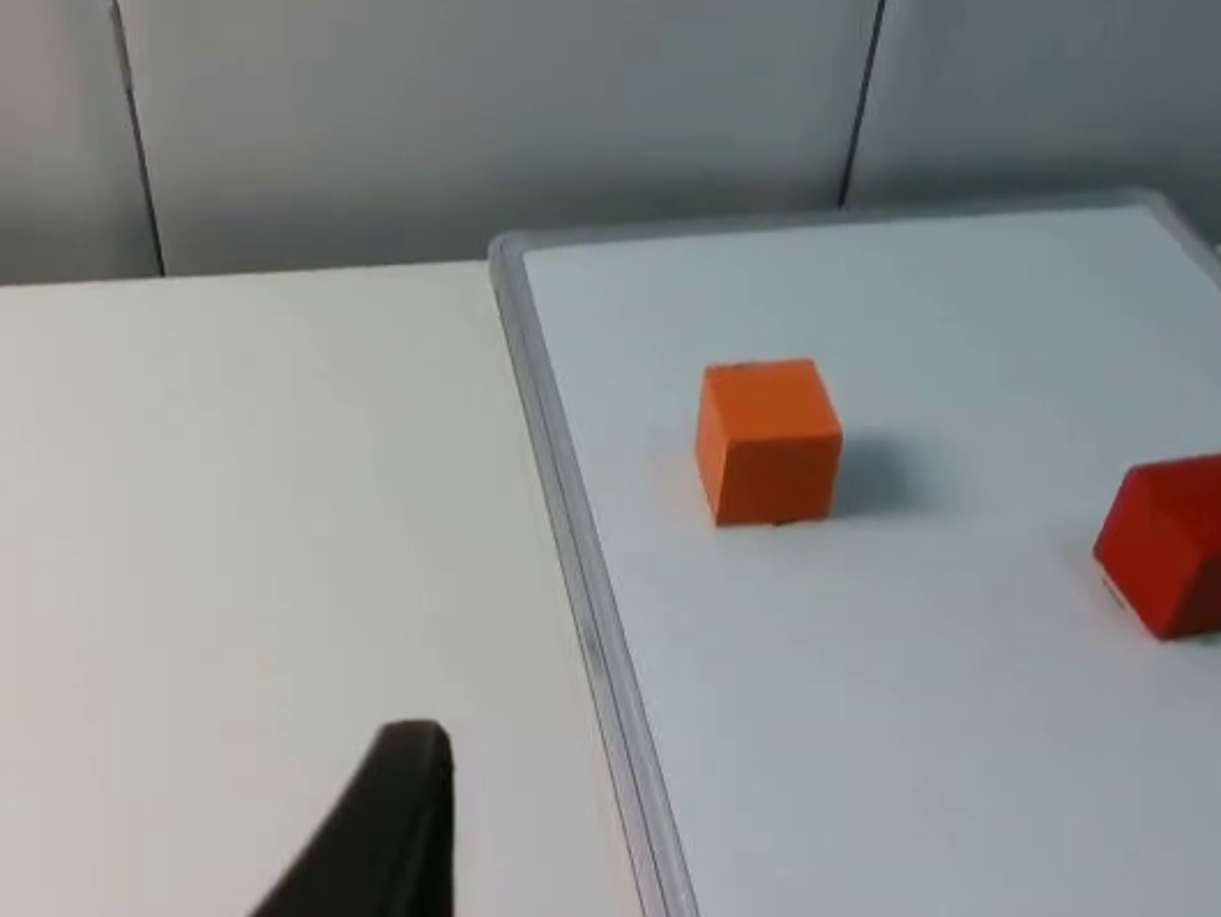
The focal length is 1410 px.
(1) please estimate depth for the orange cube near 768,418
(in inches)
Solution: 22.9
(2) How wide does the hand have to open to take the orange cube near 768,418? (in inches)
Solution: 2.5
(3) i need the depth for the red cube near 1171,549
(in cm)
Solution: 55.0
